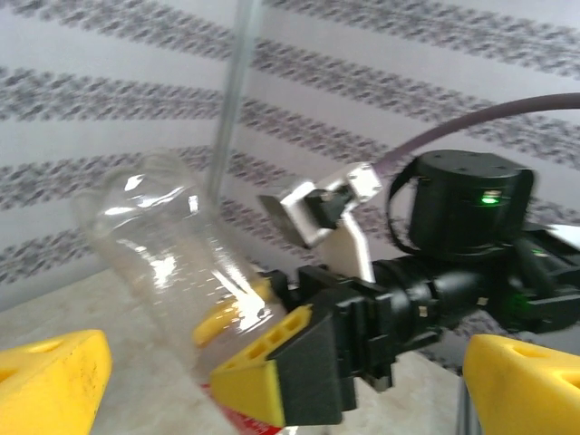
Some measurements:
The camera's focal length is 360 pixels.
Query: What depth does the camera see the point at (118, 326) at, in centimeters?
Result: 60.0 cm
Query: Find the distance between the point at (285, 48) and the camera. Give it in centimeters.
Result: 78.5 cm
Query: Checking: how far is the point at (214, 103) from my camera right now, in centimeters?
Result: 84.0 cm
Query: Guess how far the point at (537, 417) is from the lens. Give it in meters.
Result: 0.069 m
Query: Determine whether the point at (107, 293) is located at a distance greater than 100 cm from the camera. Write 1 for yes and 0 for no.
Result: 0
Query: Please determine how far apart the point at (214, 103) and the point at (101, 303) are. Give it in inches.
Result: 19.6 in
